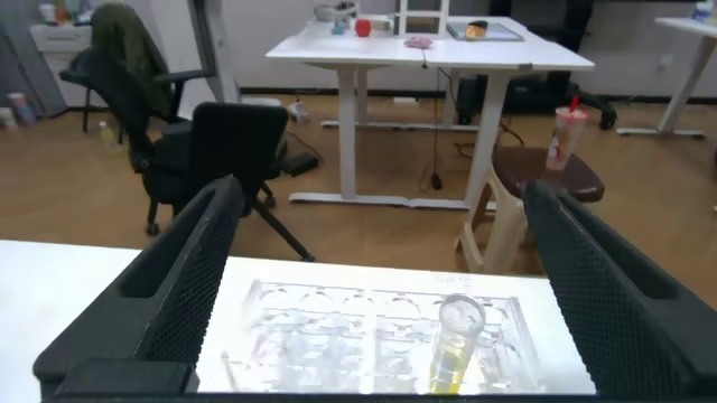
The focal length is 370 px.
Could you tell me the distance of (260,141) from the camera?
99.9 centimetres

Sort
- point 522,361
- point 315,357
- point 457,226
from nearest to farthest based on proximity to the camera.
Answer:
point 522,361, point 315,357, point 457,226

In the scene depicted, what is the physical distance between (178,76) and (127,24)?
4.515 feet

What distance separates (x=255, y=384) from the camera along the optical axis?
32.4 centimetres

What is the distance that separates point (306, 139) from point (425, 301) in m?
2.138

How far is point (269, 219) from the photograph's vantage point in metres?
1.256

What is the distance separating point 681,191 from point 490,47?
1.339 meters

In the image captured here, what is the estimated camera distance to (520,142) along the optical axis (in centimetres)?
237.1

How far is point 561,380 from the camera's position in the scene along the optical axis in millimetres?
326

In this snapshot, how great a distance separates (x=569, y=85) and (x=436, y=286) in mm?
2966

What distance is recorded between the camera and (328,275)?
43.5 cm

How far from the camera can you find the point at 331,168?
210.7 cm

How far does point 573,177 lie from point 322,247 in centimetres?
95.2

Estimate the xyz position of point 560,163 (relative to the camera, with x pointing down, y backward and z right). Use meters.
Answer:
(-0.126, -1.107, 0.627)

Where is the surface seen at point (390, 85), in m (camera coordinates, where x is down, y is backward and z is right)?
(-1.016, -3.086, 0.292)

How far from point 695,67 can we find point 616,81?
28.28 inches

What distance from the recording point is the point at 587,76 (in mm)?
2846

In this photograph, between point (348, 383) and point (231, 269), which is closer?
point (348, 383)

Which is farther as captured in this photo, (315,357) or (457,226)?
(457,226)

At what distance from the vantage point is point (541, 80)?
2.753m

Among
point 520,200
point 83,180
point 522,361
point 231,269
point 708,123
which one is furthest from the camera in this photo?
point 708,123

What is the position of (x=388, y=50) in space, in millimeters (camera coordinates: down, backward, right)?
(-596, -1400, 124)
